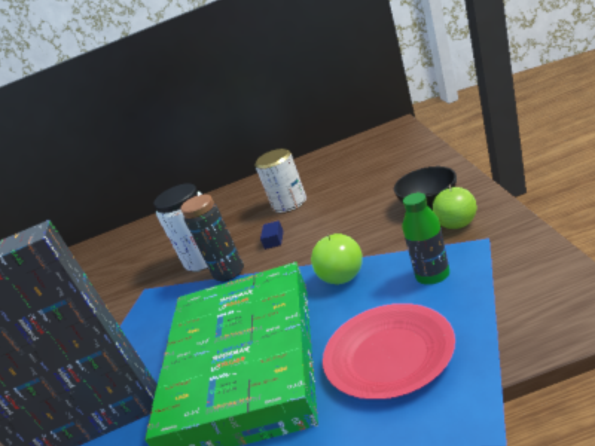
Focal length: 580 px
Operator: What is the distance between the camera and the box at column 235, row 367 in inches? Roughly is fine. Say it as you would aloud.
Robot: Twenty-eight inches
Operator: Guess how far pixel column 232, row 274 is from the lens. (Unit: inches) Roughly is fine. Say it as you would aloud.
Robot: Forty inches
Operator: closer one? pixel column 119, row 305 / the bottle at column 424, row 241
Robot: The bottle at column 424, row 241
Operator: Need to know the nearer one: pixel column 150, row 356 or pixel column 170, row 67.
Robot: Pixel column 150, row 356
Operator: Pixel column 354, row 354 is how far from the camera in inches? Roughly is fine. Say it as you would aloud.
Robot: Twenty-nine inches
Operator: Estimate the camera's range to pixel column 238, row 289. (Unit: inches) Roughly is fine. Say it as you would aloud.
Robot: Thirty-five inches
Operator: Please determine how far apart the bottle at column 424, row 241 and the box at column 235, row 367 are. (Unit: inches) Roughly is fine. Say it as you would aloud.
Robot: Twelve inches
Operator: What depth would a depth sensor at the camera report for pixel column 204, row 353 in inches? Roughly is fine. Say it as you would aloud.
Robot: Thirty inches
